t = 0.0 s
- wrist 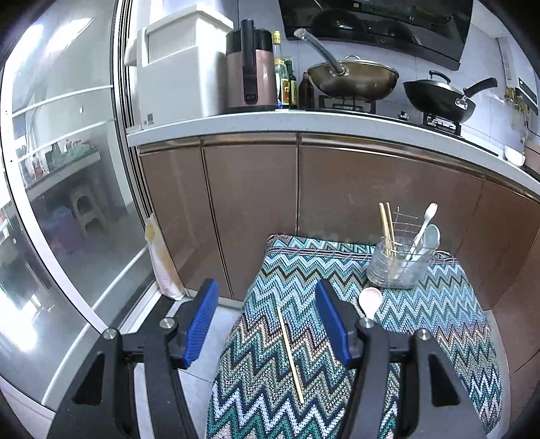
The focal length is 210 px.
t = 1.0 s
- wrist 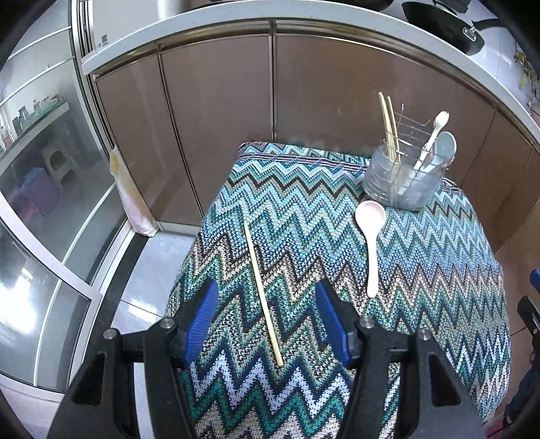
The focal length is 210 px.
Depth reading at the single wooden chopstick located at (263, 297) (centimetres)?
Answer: About 23.1 cm.
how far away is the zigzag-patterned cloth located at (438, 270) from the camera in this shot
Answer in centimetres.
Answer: About 24.4 cm.
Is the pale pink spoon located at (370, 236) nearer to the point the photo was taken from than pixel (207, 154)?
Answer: Yes.
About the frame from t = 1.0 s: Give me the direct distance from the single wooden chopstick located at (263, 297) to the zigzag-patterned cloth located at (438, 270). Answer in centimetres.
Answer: About 28.2 cm.
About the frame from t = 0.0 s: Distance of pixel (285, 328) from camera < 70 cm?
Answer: Yes.
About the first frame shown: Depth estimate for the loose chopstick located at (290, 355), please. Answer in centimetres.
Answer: About 30.1 cm.
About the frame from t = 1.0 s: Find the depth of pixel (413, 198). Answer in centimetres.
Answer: About 30.0 cm.
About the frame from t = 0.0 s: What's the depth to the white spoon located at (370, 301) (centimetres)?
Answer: About 37.0 cm.
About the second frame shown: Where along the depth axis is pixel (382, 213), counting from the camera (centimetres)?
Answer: About 28.8 cm.
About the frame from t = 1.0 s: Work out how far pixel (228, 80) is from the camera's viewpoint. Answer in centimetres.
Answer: About 35.1 cm.
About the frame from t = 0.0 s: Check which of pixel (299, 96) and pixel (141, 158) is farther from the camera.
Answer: Pixel (299, 96).
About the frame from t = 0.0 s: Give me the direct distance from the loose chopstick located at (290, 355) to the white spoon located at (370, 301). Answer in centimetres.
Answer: About 19.7 cm.
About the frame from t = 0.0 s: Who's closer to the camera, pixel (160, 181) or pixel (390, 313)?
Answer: Pixel (390, 313).
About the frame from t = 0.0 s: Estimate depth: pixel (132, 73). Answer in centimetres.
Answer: About 54.5 cm.
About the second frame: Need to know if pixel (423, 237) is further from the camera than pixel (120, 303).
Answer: No.
